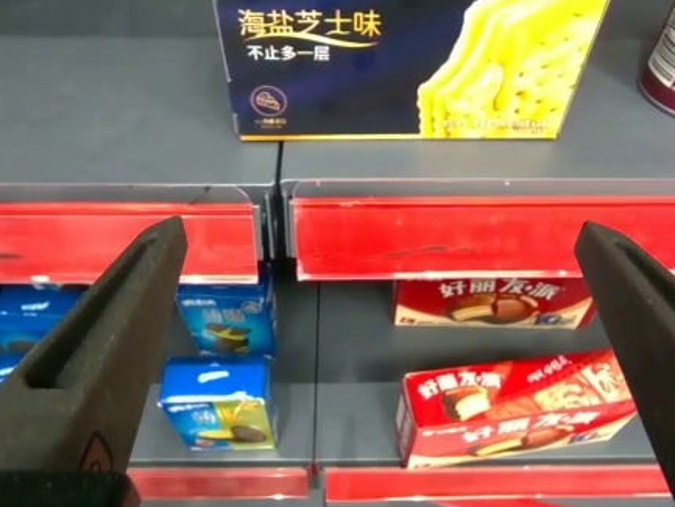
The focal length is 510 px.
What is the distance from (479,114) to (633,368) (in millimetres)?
168

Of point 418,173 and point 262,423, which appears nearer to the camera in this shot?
point 418,173

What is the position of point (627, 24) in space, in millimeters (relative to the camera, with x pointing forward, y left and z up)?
(324, -189, 150)

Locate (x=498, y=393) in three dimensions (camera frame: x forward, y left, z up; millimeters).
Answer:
(481, -153, -134)

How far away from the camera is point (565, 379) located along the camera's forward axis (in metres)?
0.486

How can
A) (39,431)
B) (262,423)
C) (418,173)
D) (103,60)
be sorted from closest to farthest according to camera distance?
(39,431)
(418,173)
(103,60)
(262,423)

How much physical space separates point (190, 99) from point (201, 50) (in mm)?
49

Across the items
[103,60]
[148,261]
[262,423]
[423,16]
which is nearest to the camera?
[148,261]

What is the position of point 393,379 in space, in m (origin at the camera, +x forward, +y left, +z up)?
(0.605, -0.067, -0.150)

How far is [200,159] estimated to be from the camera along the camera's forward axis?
0.814 ft

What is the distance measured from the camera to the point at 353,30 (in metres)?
0.211

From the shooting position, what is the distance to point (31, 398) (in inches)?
2.90

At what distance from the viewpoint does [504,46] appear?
0.216 meters

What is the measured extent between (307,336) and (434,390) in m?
0.205

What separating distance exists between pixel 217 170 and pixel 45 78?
0.135m

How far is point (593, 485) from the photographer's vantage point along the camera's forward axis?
0.562 meters

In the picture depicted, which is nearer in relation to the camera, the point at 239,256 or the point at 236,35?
the point at 236,35

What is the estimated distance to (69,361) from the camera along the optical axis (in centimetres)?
8.2

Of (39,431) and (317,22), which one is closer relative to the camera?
(39,431)

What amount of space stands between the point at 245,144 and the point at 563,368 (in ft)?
1.292

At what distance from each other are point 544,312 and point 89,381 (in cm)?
62.2

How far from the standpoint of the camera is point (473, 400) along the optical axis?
478 mm

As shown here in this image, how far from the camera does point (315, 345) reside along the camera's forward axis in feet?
2.079
